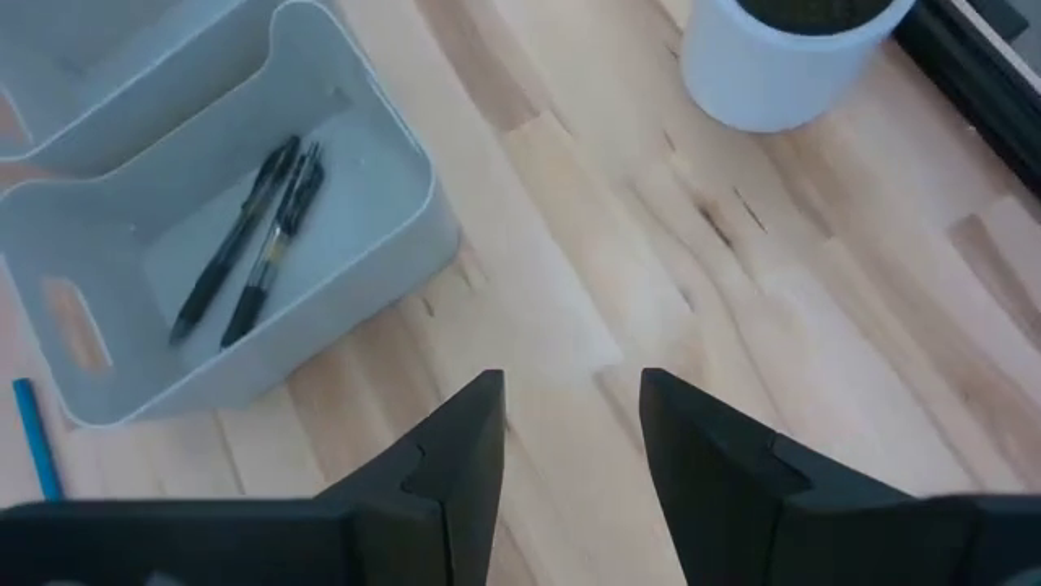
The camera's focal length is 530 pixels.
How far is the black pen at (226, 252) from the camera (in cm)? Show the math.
Actual span ≈ 14.1 cm
Edges: (176, 343), (293, 136)
Apparent span = √((293 − 176)² + (343 − 136)²) = 238 px
Depth = focal length × actual span ÷ apparent span = 530 × 14.1 ÷ 238 = 31.4 cm
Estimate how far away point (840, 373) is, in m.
0.270
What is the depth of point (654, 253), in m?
0.295
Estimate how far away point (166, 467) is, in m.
0.300
